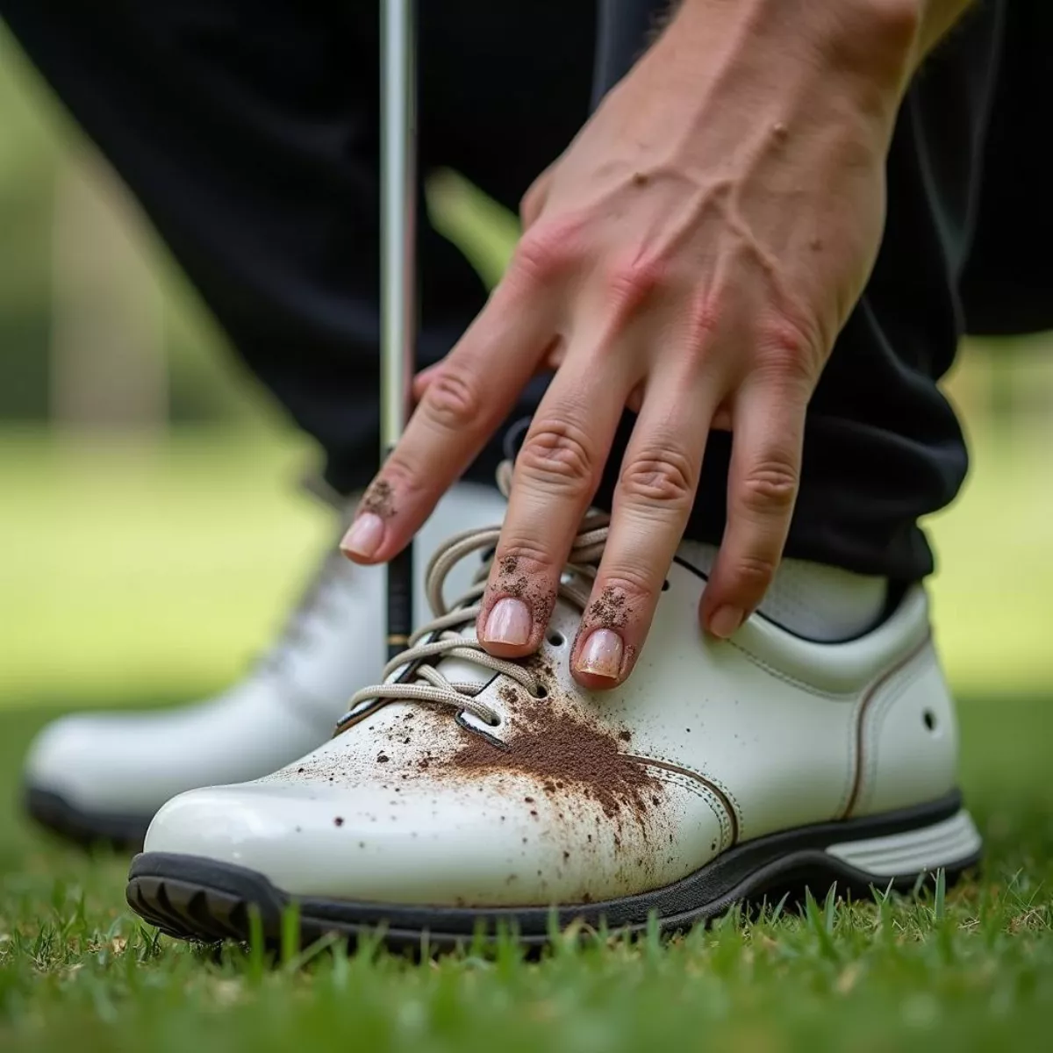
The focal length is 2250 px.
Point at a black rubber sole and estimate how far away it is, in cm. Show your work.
Location: (675, 906)
Edges: (138, 913), (978, 856)
Apparent span = sqrt((978 - 138)^2 + (913 - 856)^2) = 842 px
Real span ≈ 27.3 cm
Depth = focal length * real span / apparent span = 2250 * 27.3 / 842 = 73.0 cm
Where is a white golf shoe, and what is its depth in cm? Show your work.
Location: (583, 784)
Edges: (133, 865), (955, 727)
Apparent span = sqrt((955 - 133)^2 + (865 - 727)^2) = 834 px
Real span ≈ 28.9 cm
Depth = focal length * real span / apparent span = 2250 * 28.9 / 834 = 78.0 cm
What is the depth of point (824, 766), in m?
0.844
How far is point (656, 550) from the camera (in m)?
0.787
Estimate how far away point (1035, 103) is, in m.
1.046
